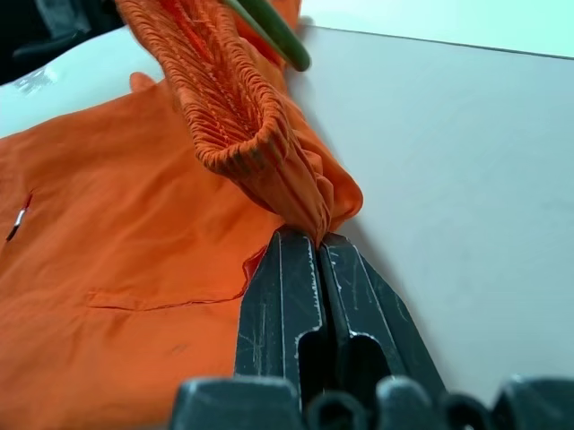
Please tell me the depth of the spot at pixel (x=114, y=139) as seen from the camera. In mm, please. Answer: Close to 248 mm.
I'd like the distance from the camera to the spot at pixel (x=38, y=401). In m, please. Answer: About 0.133 m.
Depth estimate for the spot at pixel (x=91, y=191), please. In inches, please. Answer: Close to 8.8 in.
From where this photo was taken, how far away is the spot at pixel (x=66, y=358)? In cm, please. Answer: About 14.1 cm from the camera.
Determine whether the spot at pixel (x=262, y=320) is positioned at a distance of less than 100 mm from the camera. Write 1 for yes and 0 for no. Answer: 1
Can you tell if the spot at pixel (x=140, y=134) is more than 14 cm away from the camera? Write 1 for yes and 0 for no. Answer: 1
